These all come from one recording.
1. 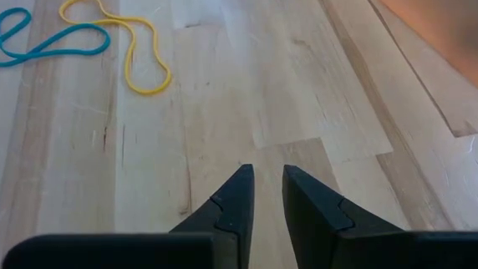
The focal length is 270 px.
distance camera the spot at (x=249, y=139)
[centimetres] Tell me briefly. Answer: Approximately 18.1 cm.
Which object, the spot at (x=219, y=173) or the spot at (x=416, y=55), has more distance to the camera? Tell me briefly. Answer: That's the spot at (x=416, y=55).
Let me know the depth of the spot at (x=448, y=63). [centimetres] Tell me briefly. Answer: 20.4 cm, roughly.
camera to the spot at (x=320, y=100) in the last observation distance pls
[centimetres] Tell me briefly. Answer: It's about 19.3 cm away.
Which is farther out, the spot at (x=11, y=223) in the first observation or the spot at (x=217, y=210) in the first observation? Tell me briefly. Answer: The spot at (x=11, y=223) in the first observation is the more distant one.
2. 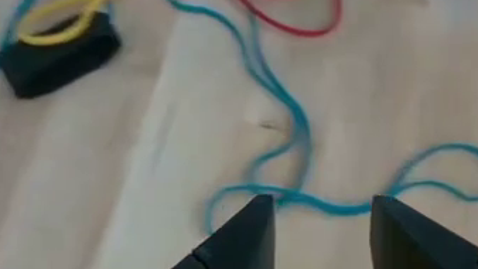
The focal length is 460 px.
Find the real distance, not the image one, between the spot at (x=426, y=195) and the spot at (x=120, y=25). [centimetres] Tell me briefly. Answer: Straight line: 17.8 cm.
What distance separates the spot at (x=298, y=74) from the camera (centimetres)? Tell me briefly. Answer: Its depth is about 24.0 cm.
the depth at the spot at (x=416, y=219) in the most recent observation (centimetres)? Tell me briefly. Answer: 8.8 cm, roughly.
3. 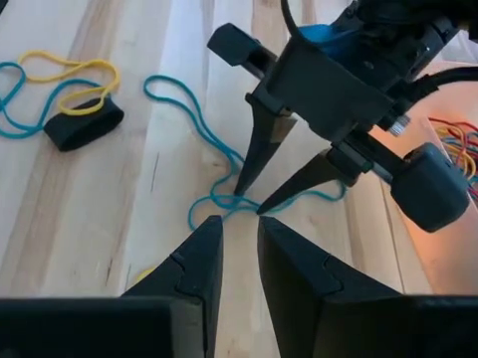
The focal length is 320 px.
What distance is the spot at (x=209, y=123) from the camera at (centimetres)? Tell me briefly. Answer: Somewhere near 28.4 cm.
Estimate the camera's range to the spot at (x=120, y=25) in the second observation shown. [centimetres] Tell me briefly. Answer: 24.9 cm from the camera.
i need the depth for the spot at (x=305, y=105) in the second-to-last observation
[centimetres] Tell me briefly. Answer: I'd estimate 23.5 cm.
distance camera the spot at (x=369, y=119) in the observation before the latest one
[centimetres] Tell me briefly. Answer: I'd estimate 23.2 cm.
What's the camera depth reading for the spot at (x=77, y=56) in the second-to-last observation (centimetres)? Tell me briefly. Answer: It's about 22.8 cm away.
